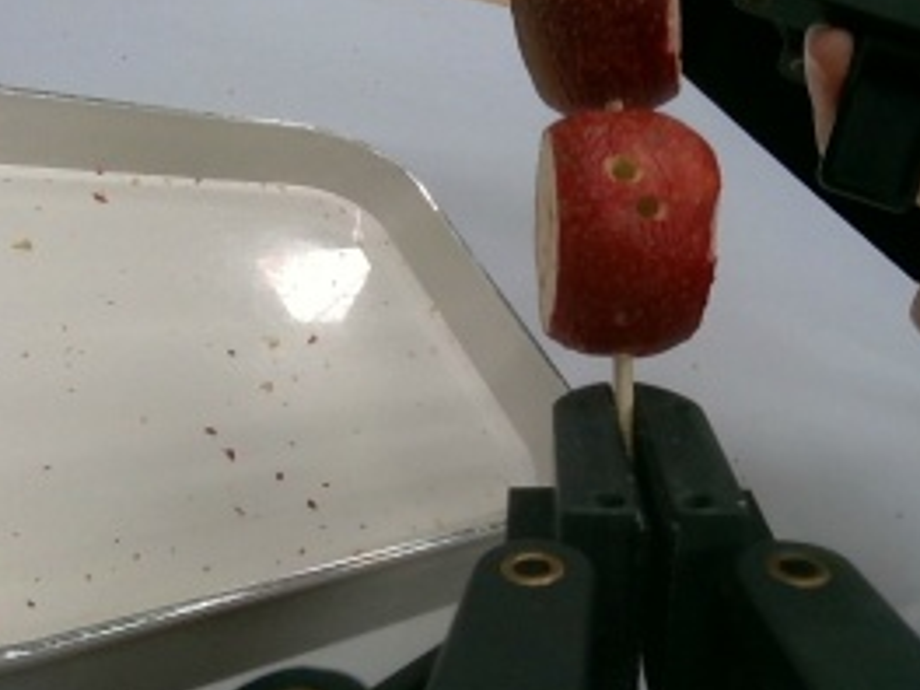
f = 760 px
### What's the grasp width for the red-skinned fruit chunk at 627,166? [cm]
2.0 cm.

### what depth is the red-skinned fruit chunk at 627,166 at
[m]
0.084 m.

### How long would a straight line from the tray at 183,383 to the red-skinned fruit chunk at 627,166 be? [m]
0.121 m.

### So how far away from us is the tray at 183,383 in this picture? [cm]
16.4 cm.

